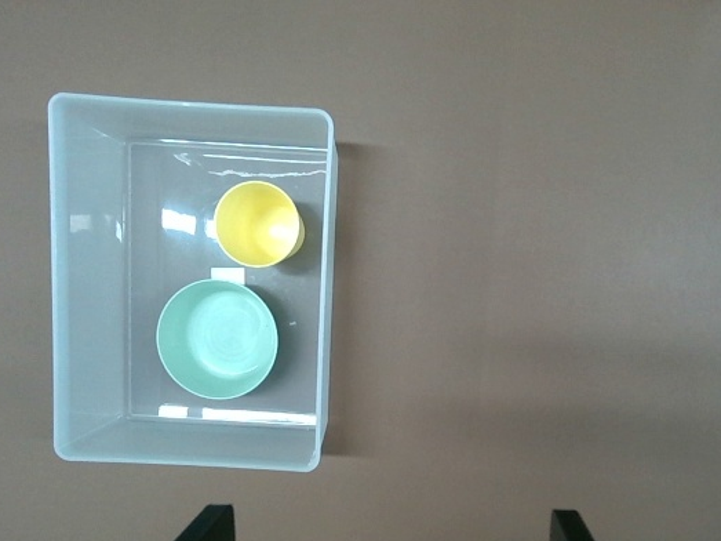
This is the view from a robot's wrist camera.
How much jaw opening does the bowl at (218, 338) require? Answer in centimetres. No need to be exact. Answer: around 12 centimetres
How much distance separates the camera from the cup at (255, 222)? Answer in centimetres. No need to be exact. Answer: around 53 centimetres
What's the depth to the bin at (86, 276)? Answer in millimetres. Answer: around 506 millimetres
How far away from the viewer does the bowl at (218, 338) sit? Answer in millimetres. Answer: around 570 millimetres
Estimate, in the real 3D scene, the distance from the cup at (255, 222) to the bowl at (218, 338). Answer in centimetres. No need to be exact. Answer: around 13 centimetres
